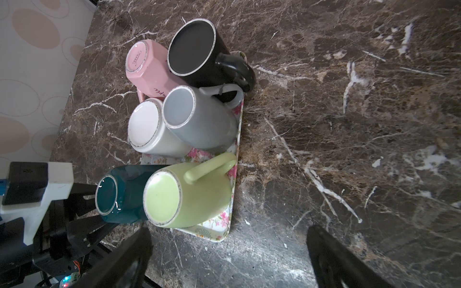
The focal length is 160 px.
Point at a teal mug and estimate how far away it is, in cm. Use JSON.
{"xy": [120, 186], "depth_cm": 20.8}
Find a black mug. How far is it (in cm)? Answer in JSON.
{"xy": [200, 60], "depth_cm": 20.3}
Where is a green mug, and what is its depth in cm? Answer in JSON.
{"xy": [188, 192], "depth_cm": 18.0}
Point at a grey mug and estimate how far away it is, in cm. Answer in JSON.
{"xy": [200, 119], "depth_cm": 19.4}
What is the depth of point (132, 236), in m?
0.082
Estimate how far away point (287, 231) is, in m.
0.217
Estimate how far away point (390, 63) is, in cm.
20.4
